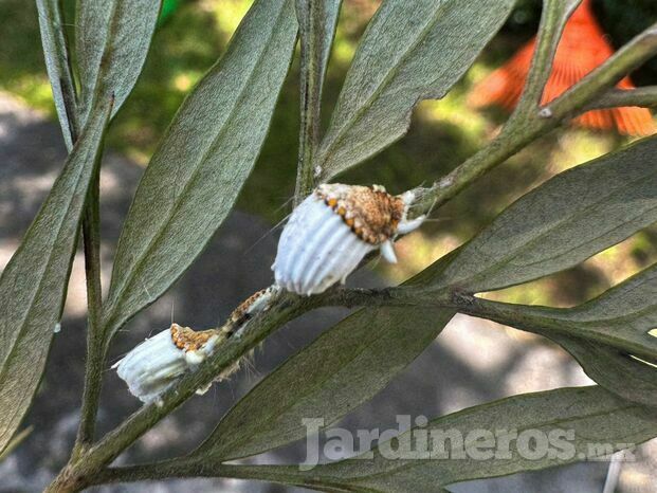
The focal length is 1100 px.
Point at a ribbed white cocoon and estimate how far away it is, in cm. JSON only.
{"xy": [316, 249], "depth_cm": 6.5}
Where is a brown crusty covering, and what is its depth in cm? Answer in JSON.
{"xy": [365, 210], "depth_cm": 6.6}
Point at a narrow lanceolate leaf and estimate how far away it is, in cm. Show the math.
Location: (326, 380)
Edges: (199, 456), (451, 310)
Size in pixels = sqrt((451 - 199)^2 + (456 - 310)^2) = 291 px
True size ≈ 2.1 cm
Depth = focal length * true size / size in pixels = 1100 * 2.1 / 291 = 7.9 cm
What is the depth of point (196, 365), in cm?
7.4
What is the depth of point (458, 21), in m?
0.07
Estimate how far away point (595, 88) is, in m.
0.06
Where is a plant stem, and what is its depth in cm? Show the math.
Location: (91, 316)
Edges: (76, 456), (97, 166)
Size in pixels = sqrt((97 - 76)^2 + (456 - 166)^2) = 291 px
True size ≈ 2.0 cm
Depth = focal length * true size / size in pixels = 1100 * 2.0 / 291 = 7.6 cm
